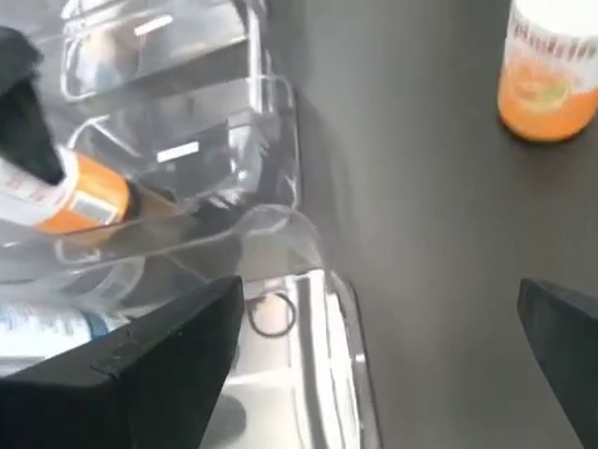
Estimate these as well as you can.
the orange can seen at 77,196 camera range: 26.7 centimeters
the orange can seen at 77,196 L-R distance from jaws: left: 19.1 centimeters
